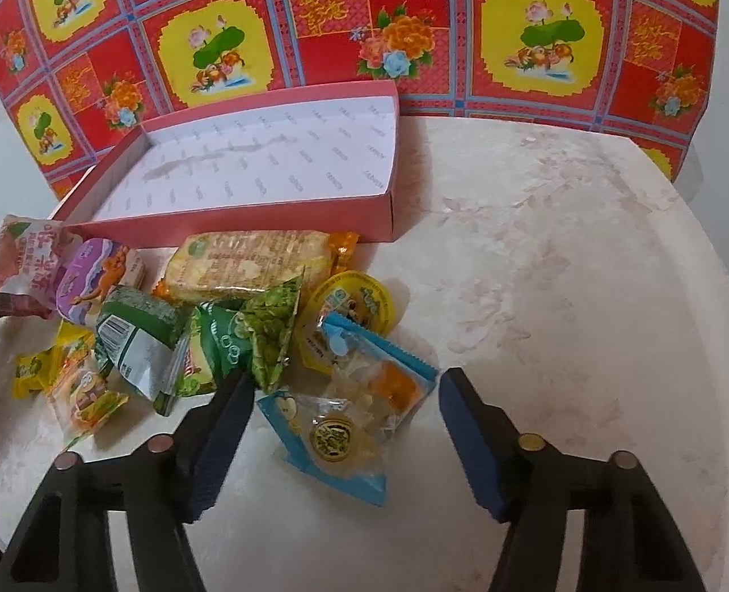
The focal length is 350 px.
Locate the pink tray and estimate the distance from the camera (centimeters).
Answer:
(245, 223), 17.3 centimeters

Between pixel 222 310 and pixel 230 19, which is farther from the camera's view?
pixel 230 19

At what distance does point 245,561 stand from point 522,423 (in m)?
0.120

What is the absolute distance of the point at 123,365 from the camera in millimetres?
125

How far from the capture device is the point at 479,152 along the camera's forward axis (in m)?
0.234

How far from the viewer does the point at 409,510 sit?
10.8cm

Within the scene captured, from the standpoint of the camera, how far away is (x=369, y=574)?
9.5cm

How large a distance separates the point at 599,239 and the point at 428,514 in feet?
0.572

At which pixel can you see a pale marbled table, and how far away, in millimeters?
(574, 254), 168 millimeters

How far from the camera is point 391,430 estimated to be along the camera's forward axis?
119 mm

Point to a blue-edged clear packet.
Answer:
(348, 413)

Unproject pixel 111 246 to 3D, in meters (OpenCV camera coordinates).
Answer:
(-0.157, -0.030, 0.174)

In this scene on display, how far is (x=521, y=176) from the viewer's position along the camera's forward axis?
21.3 centimetres

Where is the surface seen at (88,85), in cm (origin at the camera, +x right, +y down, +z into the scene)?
(-30.3, -23.1, 24.0)

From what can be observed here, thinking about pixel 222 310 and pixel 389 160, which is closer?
pixel 222 310

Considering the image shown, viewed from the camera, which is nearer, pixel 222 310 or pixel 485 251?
pixel 222 310

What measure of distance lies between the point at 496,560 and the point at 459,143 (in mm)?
263

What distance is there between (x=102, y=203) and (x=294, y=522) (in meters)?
0.316

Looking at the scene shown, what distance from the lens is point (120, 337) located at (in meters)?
0.124

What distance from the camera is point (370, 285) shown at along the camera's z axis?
0.486 ft
